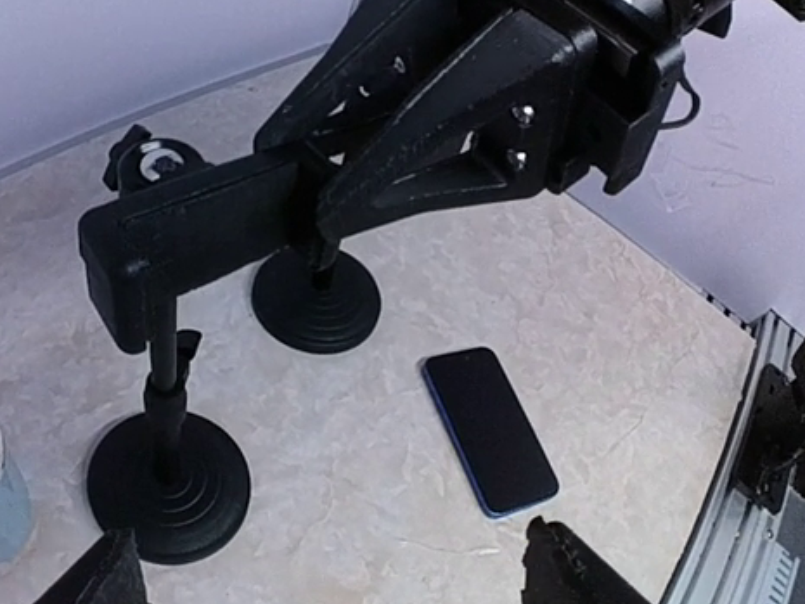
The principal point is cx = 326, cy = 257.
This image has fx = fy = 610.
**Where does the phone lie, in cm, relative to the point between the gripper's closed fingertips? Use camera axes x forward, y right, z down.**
(34.7, 14.2, 12.0)

